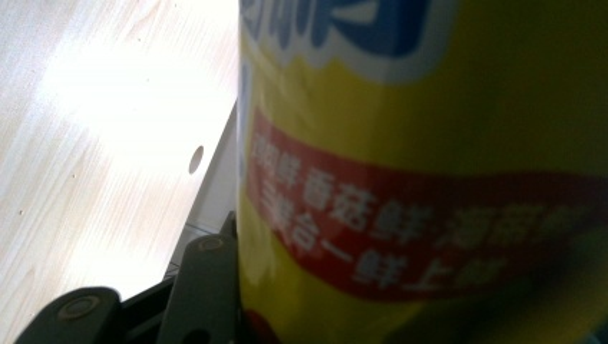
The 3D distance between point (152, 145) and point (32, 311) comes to 0.18 m.
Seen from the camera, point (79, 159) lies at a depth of 0.24 m.
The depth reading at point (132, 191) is 0.34 m.
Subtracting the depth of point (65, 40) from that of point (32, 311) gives 0.06 m.
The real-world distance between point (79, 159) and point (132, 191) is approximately 0.11 m.
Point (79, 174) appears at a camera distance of 0.25 m.
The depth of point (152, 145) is 0.35 m.
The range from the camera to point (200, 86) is 0.42 m.
